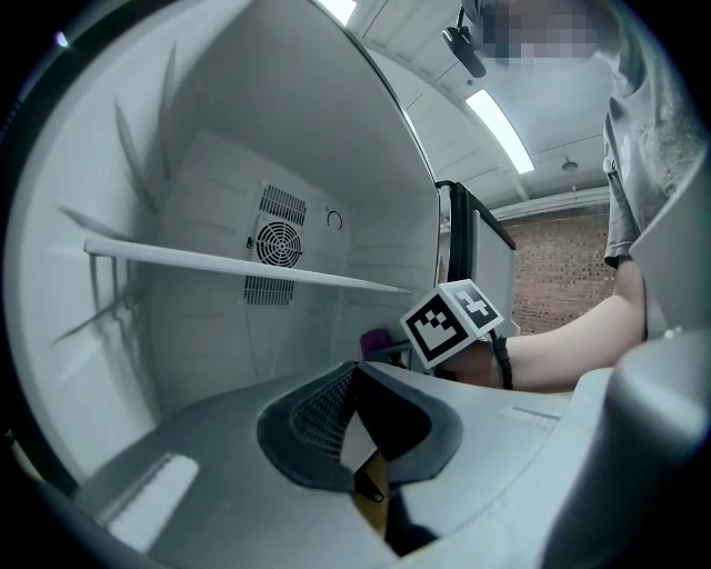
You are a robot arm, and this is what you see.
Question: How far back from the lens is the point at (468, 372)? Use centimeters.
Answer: In this image, the depth of the point at (468, 372) is roughly 14 centimeters.

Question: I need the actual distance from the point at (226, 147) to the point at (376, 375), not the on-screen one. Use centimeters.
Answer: A string stretched from the point at (226, 147) to the point at (376, 375) would measure 32 centimeters.

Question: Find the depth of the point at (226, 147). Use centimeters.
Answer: The camera sees the point at (226, 147) at a depth of 16 centimeters.

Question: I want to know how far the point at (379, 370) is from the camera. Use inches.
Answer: Along the camera's viewing axis, the point at (379, 370) is 4 inches out.

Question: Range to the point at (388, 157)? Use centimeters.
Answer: The range from the camera to the point at (388, 157) is 21 centimeters.

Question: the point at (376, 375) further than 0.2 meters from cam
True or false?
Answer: False.

